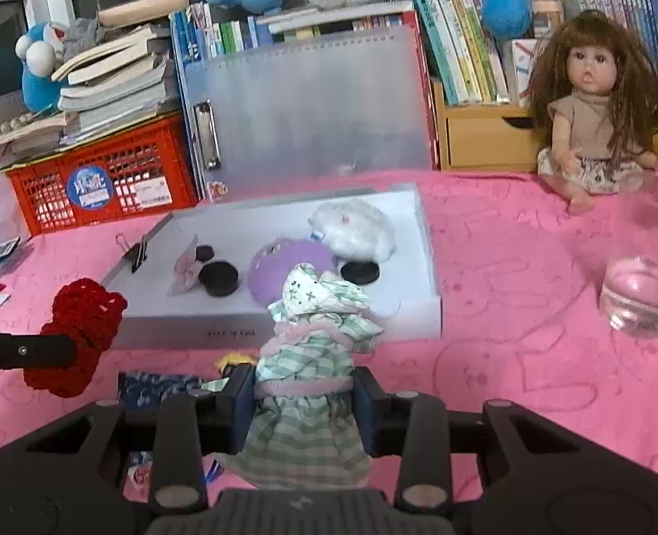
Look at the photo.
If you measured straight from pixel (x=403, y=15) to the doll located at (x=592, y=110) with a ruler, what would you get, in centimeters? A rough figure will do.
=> Approximately 27 cm.
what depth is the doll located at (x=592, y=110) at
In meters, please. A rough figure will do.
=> Approximately 0.42 m.
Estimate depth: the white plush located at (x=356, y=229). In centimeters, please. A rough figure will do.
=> Approximately 35 cm.
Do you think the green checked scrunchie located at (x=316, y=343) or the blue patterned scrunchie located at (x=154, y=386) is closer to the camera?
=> The green checked scrunchie.
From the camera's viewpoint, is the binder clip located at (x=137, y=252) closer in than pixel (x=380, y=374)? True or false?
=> False.
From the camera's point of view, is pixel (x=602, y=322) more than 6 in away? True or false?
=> True.
